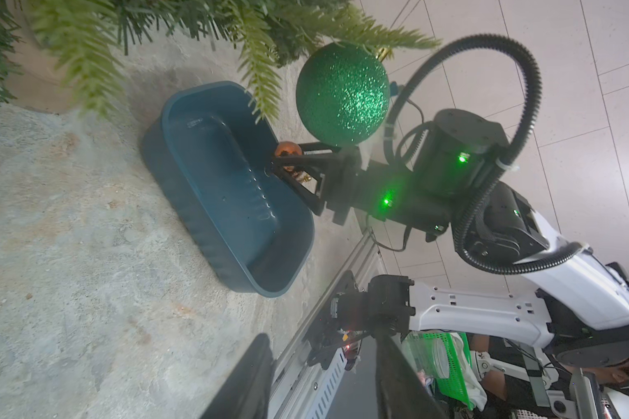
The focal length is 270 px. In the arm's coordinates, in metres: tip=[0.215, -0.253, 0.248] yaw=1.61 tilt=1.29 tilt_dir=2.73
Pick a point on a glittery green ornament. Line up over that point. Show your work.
Glittery green ornament: pixel (343, 79)
Where the gripper would land: (58, 360)
Offset right in the image: about 0.002 m
Offset up in the image: about 0.127 m
Image right, in the arm's axes = (cos(yaw), sin(yaw)) = (cos(1.61), sin(1.61)) = (-0.039, 0.999)
Image up, in the arm's axes = (-sin(yaw), cos(yaw)) = (-0.999, -0.039)
Move = offset right * image right + offset up * image up = 0.002 * (-0.039, 0.999) + 0.127 * (-0.999, -0.039) = (-0.127, -0.003) m
Goal = tip + move = (0.215, -0.253) + (-0.127, -0.003) = (0.088, -0.256) m
Distance to move = sqrt((-0.127)^2 + (-0.003)^2) = 0.127 m
Lined up before moving (within 0.02 m)? 0.127 >= 0.02, so no
